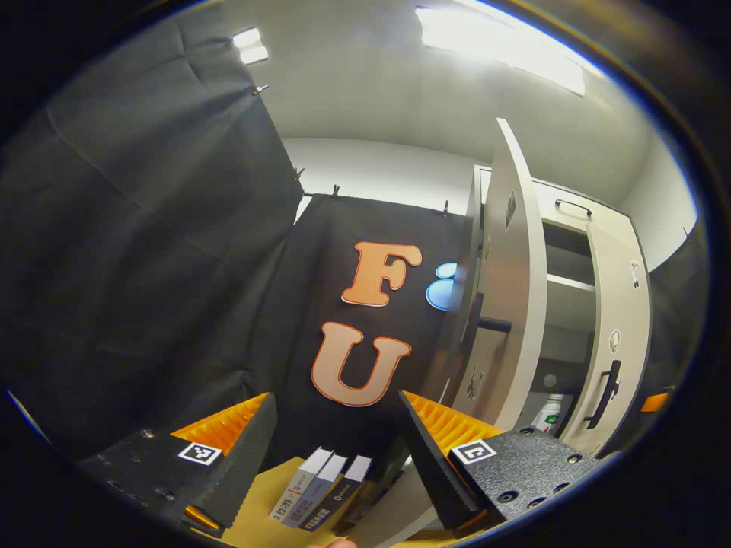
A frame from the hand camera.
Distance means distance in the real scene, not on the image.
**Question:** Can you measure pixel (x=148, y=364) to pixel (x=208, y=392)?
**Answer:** 29.8 cm

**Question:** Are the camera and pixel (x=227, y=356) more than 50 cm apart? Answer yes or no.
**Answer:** yes

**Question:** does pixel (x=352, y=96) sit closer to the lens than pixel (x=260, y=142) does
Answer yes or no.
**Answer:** no

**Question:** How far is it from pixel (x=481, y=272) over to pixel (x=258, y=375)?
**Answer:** 84.3 cm

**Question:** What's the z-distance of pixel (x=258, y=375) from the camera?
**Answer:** 78.6 cm

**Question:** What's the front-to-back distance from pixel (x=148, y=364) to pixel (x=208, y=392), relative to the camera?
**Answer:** 22.0 cm

